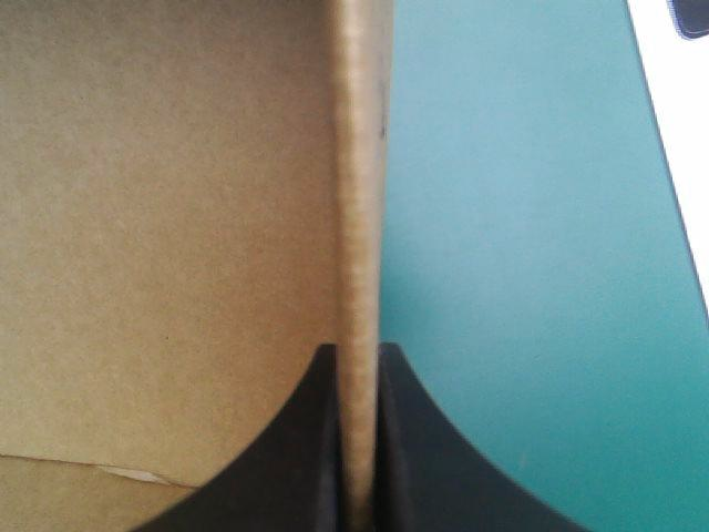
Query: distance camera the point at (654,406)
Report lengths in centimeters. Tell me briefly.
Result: Close to 24.4 cm.
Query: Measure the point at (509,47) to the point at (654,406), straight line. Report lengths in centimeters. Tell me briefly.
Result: Roughly 17.0 cm in a straight line.
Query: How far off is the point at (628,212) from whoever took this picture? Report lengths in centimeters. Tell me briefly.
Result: About 24.2 cm from the camera.
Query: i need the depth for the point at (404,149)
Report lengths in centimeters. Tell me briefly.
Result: Looks like 24.0 cm.
